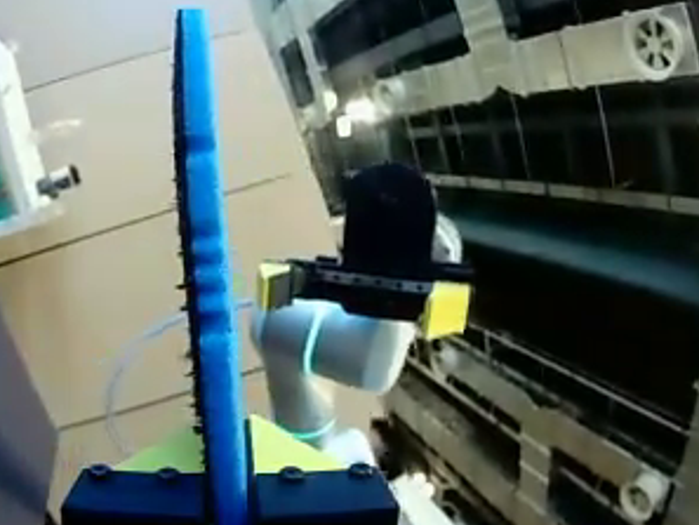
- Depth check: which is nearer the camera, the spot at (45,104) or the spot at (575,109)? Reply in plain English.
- That's the spot at (45,104).
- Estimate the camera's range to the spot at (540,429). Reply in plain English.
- Estimated at 17.6 ft.
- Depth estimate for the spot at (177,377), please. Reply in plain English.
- Depth: 7.0 ft.
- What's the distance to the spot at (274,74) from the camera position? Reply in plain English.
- Looks like 7.6 ft.
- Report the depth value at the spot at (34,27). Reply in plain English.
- The spot at (34,27) sits about 6.0 ft away.
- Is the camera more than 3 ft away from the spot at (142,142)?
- yes
